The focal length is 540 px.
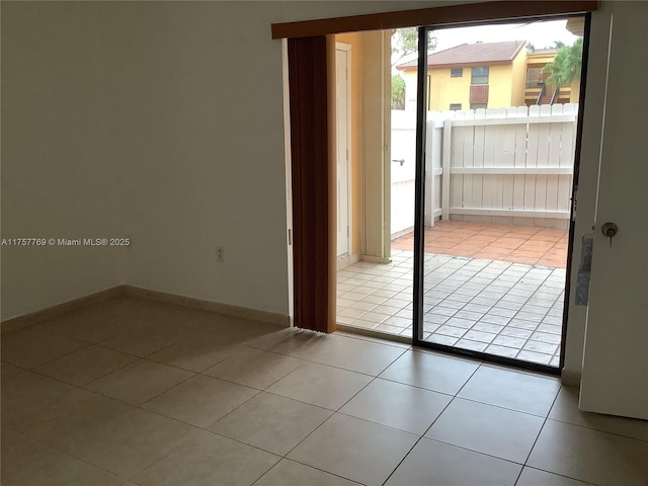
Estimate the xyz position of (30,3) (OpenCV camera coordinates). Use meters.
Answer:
(-1.91, -1.56, 3.53)

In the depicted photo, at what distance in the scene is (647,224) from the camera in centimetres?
231

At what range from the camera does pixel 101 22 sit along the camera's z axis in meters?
3.90

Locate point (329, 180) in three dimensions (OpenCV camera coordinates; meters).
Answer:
(0.03, -0.38, 3.32)

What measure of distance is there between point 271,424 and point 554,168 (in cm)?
429

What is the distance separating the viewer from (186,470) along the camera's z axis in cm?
213

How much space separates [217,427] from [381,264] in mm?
3099

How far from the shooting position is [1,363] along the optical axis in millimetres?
3113

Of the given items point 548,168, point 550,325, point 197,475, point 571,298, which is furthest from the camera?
point 548,168

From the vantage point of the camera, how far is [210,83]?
3617mm

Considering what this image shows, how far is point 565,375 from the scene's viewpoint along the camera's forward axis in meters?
2.79

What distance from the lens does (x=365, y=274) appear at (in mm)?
4930

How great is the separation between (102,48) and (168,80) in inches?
24.0

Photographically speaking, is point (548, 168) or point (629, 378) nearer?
point (629, 378)

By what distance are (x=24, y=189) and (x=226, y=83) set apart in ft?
5.05

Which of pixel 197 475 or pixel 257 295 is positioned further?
pixel 257 295

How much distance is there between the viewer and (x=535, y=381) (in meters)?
2.83

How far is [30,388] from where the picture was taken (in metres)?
2.82

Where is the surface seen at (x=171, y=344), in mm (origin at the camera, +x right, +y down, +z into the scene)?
(-949, 634, 3367)

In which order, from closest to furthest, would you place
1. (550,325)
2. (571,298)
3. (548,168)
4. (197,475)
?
1. (197,475)
2. (571,298)
3. (550,325)
4. (548,168)

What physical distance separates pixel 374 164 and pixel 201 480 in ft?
12.0

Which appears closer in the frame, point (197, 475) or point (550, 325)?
point (197, 475)

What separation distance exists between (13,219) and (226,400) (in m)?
2.06
